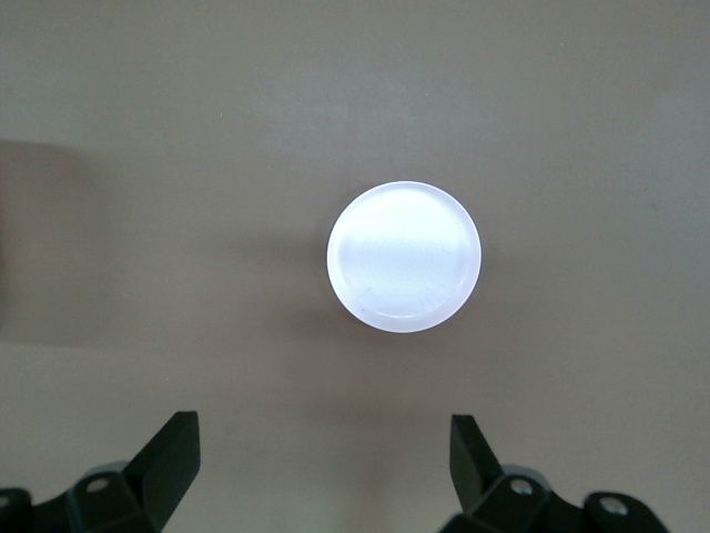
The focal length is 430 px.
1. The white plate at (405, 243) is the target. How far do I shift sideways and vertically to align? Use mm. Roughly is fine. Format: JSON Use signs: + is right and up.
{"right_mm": 72, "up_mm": 47}
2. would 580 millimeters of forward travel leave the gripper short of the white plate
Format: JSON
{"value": false}
